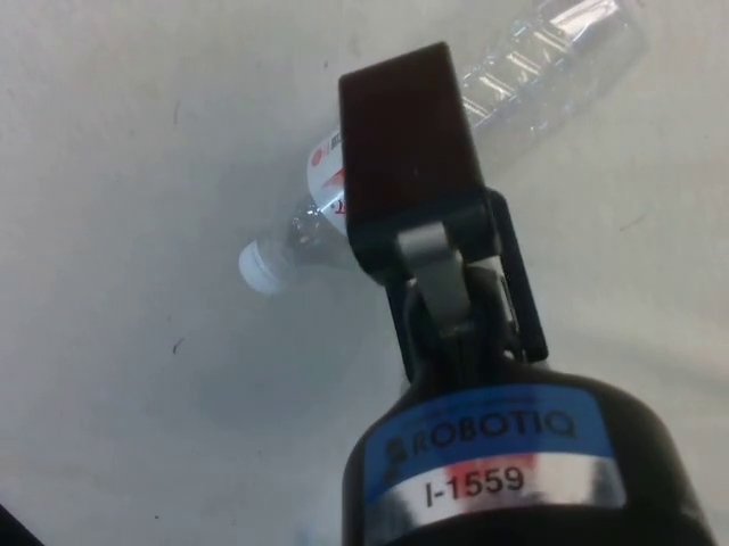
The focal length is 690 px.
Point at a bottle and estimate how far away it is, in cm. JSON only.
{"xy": [565, 50], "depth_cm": 28.2}
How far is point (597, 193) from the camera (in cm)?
39.4
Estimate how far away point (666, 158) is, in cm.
38.1
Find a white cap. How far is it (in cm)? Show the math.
Position in the image: (262, 279)
Endpoints: (243, 250), (275, 294)
Apparent size = √((275 - 243)² + (294 - 250)²) = 54 px
Physical size ≈ 3.0 cm
Depth = focal length × physical size / apparent size = 690 × 3.0 / 54 = 38.3 cm
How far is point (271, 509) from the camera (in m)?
0.588
